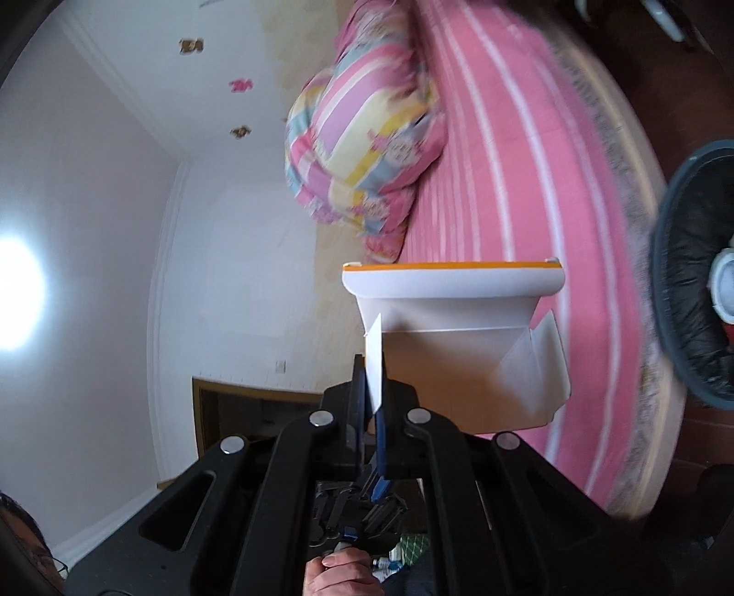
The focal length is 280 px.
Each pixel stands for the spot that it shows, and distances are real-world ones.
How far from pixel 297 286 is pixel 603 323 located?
2.030 meters

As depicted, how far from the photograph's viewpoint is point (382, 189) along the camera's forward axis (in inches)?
29.63

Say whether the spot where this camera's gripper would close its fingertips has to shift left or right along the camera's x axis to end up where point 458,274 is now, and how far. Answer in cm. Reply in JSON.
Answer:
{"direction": "right", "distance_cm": 2.9}

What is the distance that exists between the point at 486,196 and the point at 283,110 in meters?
2.105

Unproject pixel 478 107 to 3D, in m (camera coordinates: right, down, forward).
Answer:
(0.171, -0.291, 0.344)

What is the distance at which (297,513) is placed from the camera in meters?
0.043

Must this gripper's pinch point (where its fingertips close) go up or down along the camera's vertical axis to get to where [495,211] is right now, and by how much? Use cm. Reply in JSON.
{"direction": "up", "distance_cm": 14.7}

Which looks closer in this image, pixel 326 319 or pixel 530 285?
pixel 530 285

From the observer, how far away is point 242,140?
209.4 centimetres

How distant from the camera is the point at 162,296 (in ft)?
6.772

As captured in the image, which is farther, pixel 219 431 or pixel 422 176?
pixel 219 431

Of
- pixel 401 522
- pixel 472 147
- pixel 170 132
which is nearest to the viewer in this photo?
pixel 401 522

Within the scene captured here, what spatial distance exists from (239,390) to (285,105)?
2240mm

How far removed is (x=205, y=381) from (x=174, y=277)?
958mm

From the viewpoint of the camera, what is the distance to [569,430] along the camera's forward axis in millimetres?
225

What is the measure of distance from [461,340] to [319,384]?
2023 mm

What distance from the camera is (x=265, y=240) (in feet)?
7.014

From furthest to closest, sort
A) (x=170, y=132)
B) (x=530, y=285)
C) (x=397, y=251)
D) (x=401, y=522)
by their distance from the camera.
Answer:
(x=170, y=132), (x=397, y=251), (x=401, y=522), (x=530, y=285)

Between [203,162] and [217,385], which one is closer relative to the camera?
[217,385]

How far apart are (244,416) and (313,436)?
3198mm

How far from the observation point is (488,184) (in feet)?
1.139

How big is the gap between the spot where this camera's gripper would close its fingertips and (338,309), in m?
1.957

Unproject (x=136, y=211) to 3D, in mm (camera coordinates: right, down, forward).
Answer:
(-2013, -724, 1772)

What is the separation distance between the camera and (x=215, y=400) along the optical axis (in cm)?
217.5

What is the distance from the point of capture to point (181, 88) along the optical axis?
1310 mm

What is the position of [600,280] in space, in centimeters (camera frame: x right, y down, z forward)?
(24.8, -1.5, 22.6)

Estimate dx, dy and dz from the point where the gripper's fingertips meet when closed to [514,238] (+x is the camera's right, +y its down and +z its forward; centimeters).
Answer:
(17.9, -10.6, 18.2)
